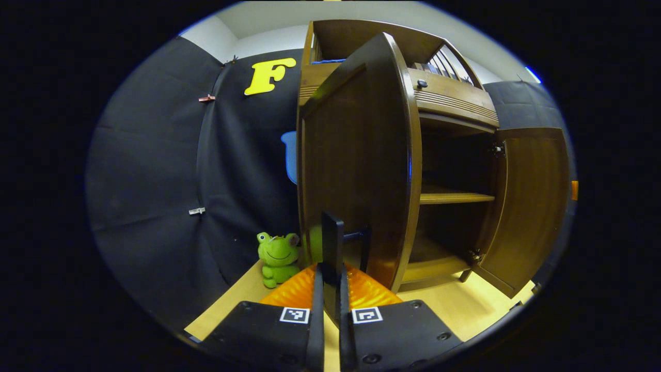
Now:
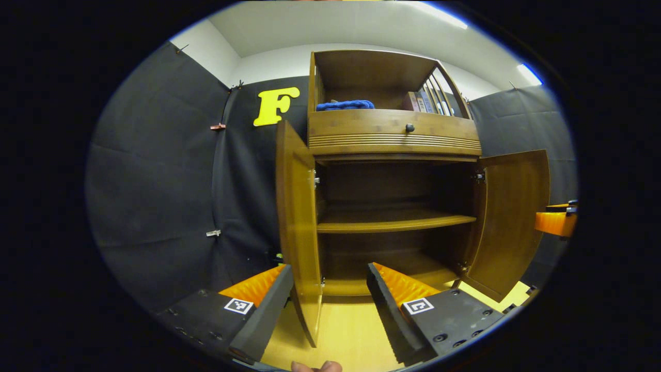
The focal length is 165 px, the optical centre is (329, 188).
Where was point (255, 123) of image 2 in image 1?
[246, 92]
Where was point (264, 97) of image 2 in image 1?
[257, 68]
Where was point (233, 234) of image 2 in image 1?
[219, 211]
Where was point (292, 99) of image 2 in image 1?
[287, 68]
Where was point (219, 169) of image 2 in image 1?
[206, 142]
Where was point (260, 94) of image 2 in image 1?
[254, 65]
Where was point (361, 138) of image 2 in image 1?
hidden
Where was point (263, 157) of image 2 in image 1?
[253, 126]
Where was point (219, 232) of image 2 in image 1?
[203, 210]
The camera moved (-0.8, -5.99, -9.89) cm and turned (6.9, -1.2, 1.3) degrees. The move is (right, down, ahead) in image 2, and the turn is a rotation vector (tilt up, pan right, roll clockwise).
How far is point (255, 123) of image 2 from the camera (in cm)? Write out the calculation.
In image 1: (246, 92)
Lens distortion: too large to triangulate
Depth by eye ≈ 87.6 cm
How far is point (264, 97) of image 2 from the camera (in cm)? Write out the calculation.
In image 1: (257, 68)
Lens distortion: too large to triangulate
Depth by eye ≈ 88.4 cm
